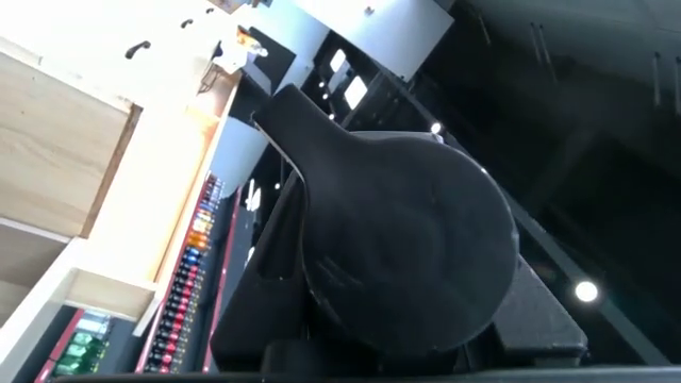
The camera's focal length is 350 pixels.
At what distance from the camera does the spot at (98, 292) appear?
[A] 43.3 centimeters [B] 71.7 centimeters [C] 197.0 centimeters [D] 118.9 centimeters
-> B
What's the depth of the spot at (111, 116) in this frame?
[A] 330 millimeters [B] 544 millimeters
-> B
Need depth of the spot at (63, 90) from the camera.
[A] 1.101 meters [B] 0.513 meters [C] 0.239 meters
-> B
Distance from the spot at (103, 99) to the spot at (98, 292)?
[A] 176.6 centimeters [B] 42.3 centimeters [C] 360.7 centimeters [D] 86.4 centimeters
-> B
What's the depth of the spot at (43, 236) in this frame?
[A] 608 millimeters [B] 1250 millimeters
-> A
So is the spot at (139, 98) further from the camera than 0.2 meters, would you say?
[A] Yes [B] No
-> A
